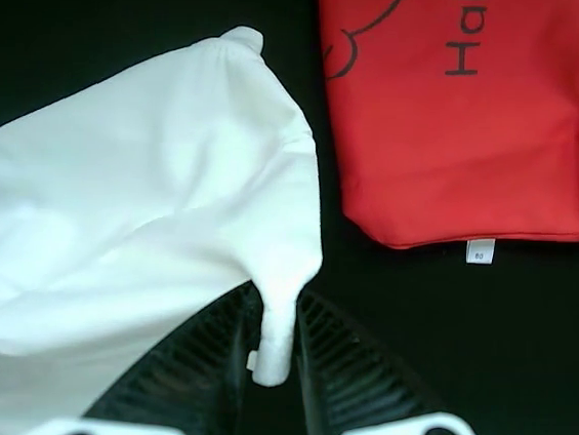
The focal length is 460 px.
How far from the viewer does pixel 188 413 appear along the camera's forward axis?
0.084m

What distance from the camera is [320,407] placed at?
0.087 m

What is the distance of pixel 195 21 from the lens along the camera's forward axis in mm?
243

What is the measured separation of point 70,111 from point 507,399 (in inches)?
10.74

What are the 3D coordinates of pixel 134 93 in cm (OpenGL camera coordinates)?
(-6.8, 5.5, -20.6)

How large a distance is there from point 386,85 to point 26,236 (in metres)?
0.179

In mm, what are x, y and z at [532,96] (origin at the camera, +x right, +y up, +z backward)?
(121, 60, -232)

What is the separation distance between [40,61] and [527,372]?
0.311m

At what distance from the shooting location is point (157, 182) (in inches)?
7.90

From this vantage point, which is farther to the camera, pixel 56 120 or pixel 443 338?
pixel 443 338

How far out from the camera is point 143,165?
8.01 inches

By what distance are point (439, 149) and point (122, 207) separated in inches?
5.97

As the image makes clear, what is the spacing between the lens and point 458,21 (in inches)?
8.93

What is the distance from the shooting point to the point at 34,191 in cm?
20.8

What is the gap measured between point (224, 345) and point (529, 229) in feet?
0.630

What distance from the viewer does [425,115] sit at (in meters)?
0.228

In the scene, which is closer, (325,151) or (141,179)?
(141,179)

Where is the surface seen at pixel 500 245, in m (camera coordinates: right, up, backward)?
(0.117, -0.016, -0.260)

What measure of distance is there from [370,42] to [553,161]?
110 mm

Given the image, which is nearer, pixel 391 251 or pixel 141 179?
pixel 141 179

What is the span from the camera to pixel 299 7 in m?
0.247
